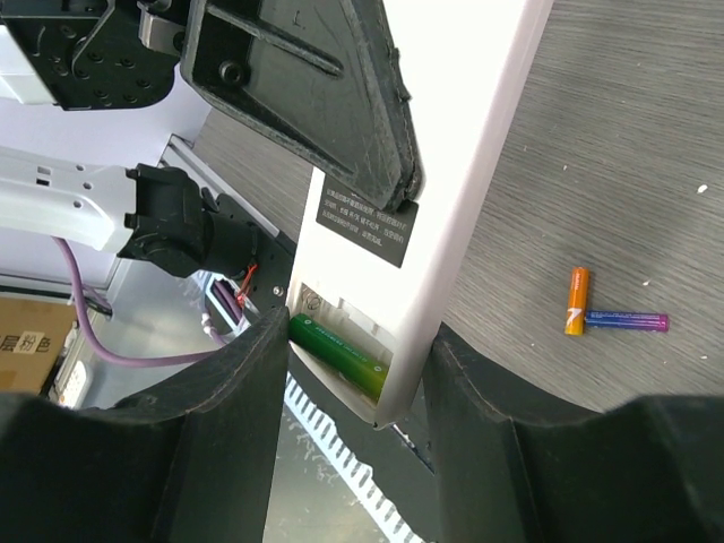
point 154,310/the green cylindrical battery located at 337,351 farther from lens: point 154,310
estimated depth of point 394,217: 4 inches
camera-to-point 471,65 distance: 4 inches
point 552,132 depth estimate: 12 inches
